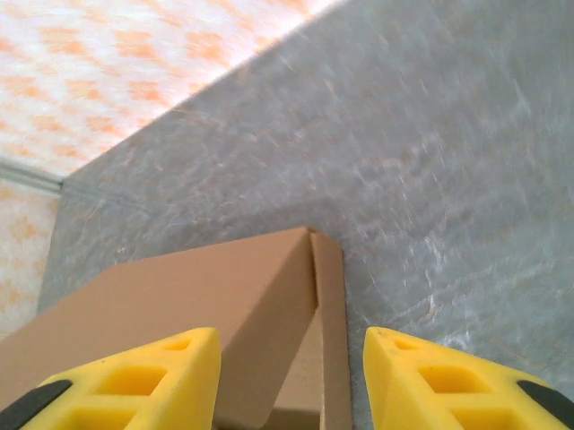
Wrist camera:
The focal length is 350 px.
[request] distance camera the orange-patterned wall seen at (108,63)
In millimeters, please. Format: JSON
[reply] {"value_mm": 507}
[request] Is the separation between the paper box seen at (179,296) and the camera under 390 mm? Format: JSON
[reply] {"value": true}
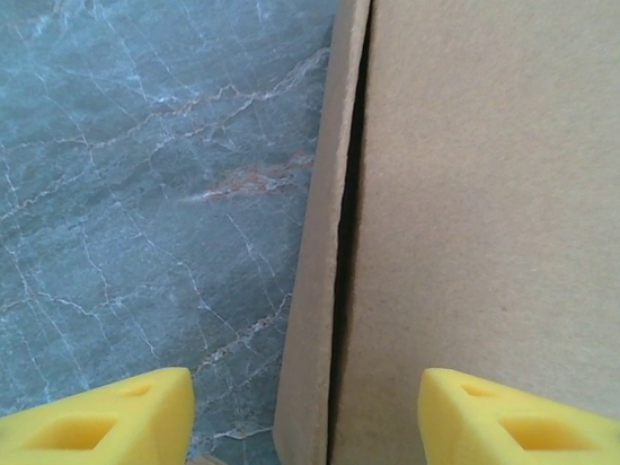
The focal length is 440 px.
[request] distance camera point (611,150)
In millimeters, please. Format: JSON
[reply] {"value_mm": 117}
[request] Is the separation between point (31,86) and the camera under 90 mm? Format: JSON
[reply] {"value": false}
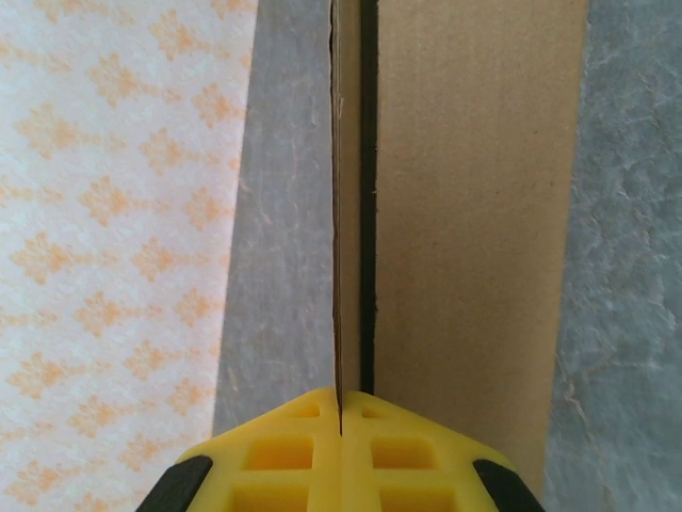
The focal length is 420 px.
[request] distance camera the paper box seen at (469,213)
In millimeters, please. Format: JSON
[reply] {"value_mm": 106}
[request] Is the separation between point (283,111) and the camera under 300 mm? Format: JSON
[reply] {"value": false}
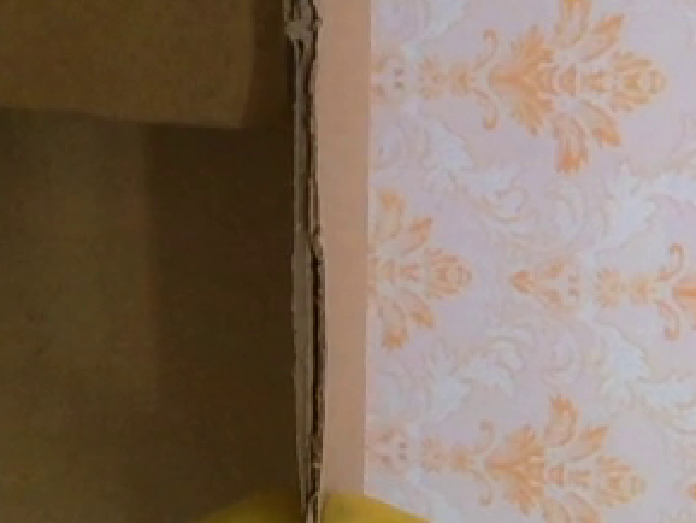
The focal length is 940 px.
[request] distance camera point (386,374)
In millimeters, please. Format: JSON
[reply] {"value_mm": 356}
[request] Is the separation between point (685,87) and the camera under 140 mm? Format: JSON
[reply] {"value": false}
